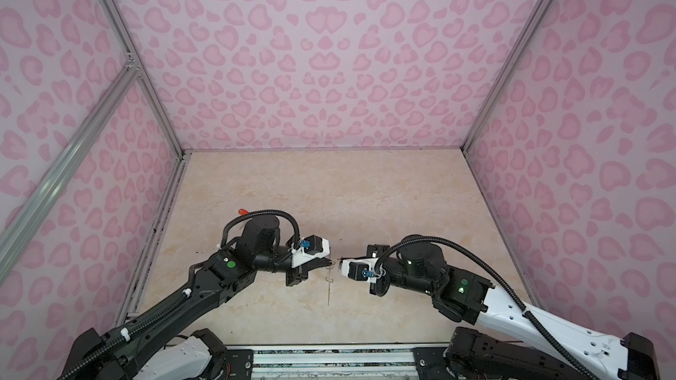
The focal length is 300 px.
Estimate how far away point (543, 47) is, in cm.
86.0
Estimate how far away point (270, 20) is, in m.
0.89
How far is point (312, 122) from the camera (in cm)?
116.6
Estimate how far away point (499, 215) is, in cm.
107.6
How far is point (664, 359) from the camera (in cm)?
58.7
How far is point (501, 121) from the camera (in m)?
1.05
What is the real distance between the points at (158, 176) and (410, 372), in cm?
102.2
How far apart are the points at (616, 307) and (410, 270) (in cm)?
53.5
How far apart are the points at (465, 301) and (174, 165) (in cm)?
112.6
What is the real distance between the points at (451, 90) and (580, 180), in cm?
46.6
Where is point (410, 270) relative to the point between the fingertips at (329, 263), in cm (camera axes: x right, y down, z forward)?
13.9, -2.8, -14.3
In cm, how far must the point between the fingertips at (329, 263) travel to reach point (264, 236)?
20.5
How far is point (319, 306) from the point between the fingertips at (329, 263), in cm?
21.9
